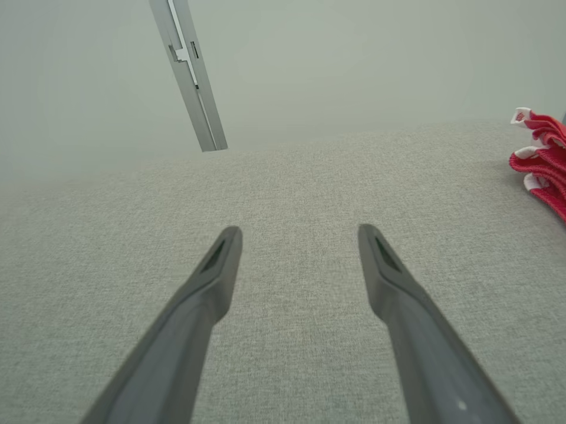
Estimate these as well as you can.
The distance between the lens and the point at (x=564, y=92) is 709 mm.
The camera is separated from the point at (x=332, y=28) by 634 mm.
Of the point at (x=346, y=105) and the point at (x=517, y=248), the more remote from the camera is the point at (x=346, y=105).
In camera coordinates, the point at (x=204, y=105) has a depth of 735 mm.
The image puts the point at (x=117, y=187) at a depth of 385 mm.
